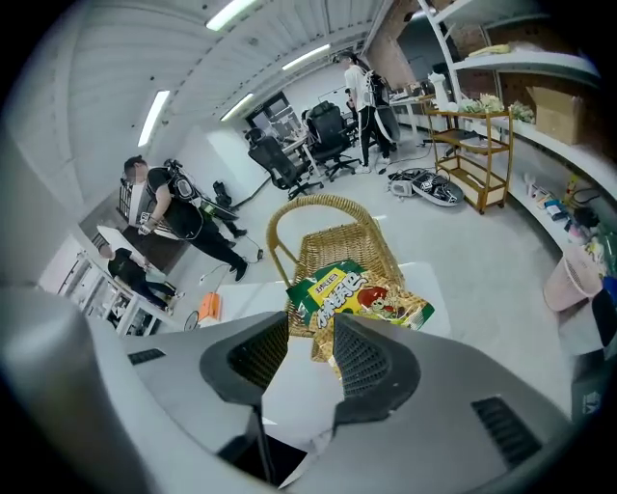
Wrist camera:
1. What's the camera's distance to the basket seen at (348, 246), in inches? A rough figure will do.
11 in.
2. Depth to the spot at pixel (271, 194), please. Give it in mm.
3367 mm.
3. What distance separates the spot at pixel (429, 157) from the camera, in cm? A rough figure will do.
139 cm.
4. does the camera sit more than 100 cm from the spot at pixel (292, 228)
Yes.
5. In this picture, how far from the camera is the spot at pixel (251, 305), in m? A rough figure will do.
0.55 m.
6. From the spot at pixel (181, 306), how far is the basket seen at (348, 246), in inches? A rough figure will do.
111 in.
